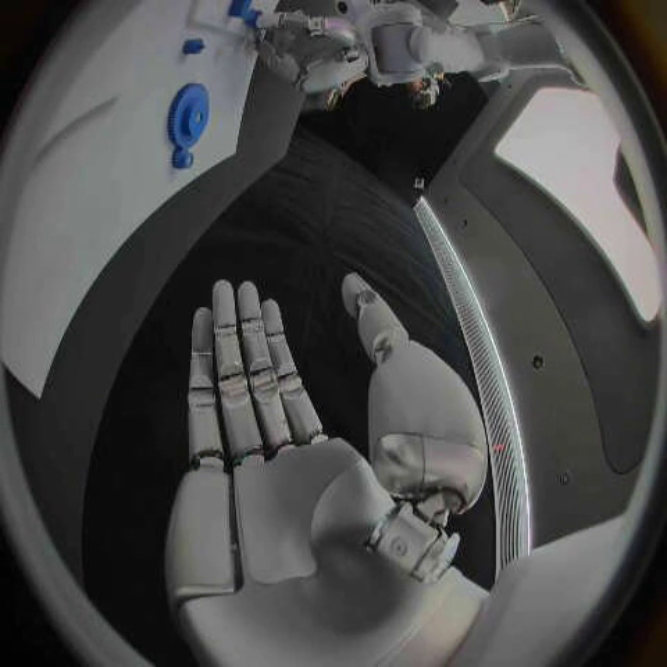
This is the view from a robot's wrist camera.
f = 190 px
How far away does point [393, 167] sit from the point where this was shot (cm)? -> 253.3
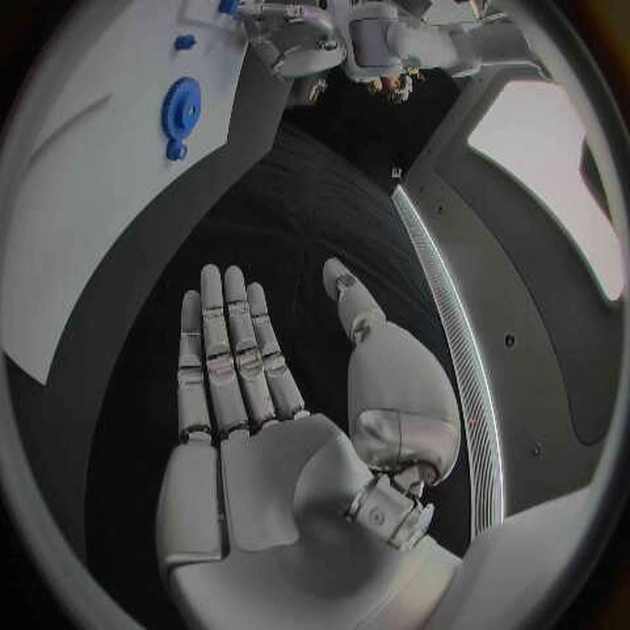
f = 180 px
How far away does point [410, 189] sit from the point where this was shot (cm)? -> 250.1
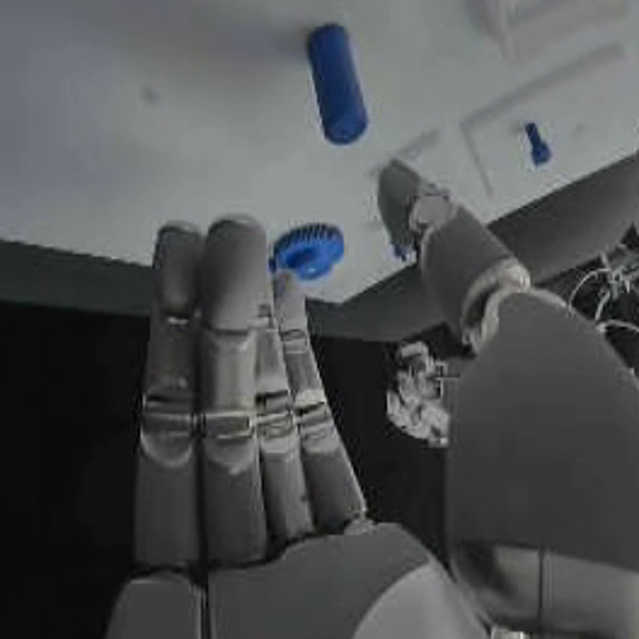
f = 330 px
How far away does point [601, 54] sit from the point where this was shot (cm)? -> 11.9
